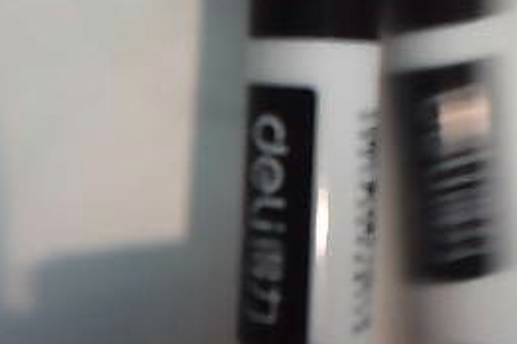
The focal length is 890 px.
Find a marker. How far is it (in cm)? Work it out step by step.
Location: (307, 150)
Edge pixels: (246, 133), (376, 136)
Span in the image = √((376 − 246)² + (136 − 133)²) = 130 px
Real span ≈ 1.4 cm
Depth = focal length × real span ÷ span in the image = 890 × 1.4 ÷ 130 = 9.6 cm
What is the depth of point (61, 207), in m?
0.111
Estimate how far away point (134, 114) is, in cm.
11.4
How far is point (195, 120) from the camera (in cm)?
11.6
